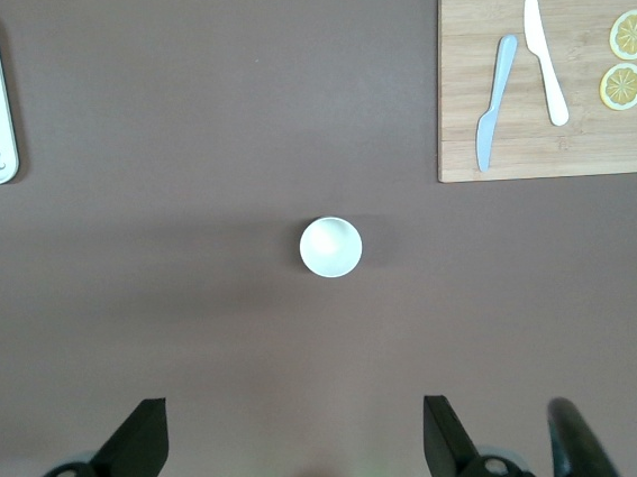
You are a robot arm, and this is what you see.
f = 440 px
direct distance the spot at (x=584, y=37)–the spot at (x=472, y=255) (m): 0.318
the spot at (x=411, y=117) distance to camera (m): 0.586
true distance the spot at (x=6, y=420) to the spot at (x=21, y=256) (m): 0.268
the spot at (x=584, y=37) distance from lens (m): 0.559
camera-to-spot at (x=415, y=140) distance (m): 0.593
